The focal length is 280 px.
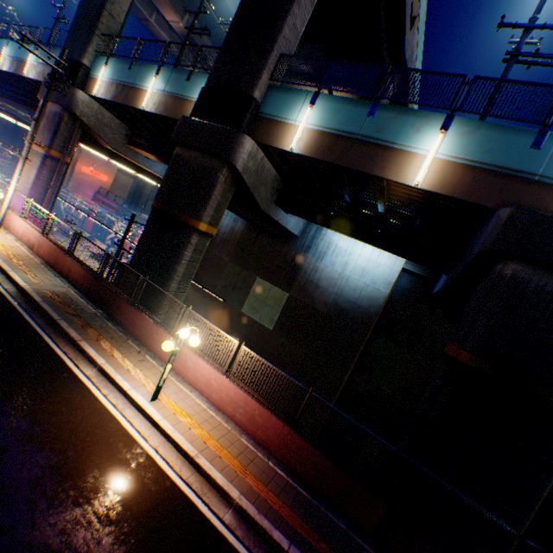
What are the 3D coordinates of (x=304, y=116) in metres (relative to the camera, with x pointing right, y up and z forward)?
(1.15, 6.55, 11.30)

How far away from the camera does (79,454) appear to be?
18.9ft

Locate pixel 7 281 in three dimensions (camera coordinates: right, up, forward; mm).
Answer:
(-10548, -186, 10836)

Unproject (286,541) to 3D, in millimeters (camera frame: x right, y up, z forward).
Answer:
(207, -5511, 5754)

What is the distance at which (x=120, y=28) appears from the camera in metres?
18.4

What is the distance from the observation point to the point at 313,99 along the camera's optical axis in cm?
1123

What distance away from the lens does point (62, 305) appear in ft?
34.7

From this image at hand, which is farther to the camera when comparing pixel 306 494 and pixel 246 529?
pixel 306 494

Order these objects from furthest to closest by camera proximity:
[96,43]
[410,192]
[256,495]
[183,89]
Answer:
1. [96,43]
2. [183,89]
3. [410,192]
4. [256,495]

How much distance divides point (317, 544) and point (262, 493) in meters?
1.51

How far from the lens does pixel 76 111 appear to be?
17750 millimetres

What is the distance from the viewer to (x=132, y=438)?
6.69 meters

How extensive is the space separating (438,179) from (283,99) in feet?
23.6

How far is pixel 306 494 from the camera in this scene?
23.5 feet

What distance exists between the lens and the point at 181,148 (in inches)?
511

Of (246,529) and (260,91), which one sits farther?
(260,91)

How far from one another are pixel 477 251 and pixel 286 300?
527 inches

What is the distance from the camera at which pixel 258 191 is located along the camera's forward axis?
1384 cm

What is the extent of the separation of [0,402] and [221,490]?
5.26 meters

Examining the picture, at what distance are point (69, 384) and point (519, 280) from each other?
1233cm

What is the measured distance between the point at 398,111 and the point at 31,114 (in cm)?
5128

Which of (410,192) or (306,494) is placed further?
(410,192)

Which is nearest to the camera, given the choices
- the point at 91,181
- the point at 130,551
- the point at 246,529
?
the point at 130,551
